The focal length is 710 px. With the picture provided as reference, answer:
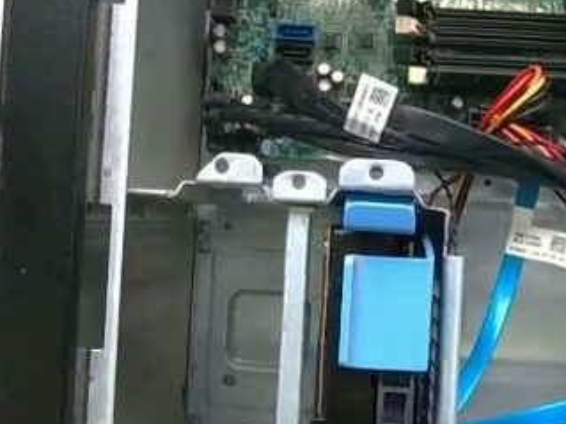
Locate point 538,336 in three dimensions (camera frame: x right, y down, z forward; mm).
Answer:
(116, 56, 310)

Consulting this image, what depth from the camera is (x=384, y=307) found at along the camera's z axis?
16.3cm

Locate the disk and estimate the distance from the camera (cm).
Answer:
[385,313], 16.3 cm

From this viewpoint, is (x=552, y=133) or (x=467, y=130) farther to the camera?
(x=552, y=133)

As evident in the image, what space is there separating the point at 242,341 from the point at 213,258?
0.130ft

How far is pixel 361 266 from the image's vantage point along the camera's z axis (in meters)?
0.163

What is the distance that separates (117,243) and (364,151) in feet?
0.354

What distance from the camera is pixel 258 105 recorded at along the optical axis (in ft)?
0.983

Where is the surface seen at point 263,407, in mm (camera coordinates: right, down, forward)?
(-8, 88, 322)

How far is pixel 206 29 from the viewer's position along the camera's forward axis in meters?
0.301

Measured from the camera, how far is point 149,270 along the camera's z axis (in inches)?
10.25

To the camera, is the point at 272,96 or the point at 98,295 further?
the point at 272,96

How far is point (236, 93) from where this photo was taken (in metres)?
0.311

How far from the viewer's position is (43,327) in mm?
156

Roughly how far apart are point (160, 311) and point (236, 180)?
4.95 inches

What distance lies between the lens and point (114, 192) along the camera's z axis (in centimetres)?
16.0

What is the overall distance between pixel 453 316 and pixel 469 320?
14.5 cm

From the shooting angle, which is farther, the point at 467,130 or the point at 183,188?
the point at 467,130
